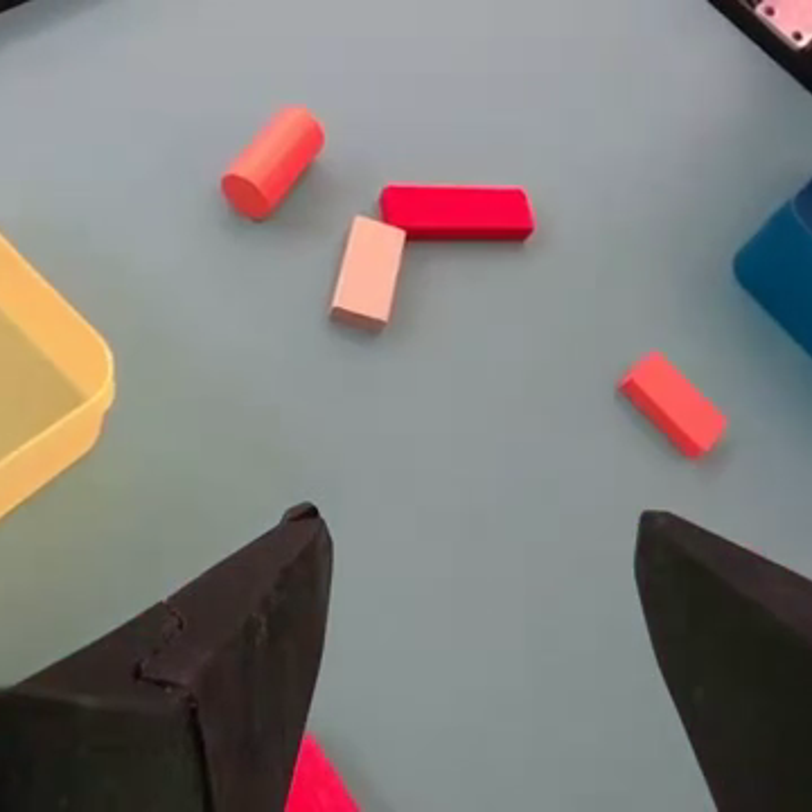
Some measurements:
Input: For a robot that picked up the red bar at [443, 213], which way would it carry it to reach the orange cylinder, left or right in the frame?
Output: left
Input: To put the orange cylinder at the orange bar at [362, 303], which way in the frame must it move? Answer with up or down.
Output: down
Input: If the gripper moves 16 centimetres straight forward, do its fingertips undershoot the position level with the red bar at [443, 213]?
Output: yes
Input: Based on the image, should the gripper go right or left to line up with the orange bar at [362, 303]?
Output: left
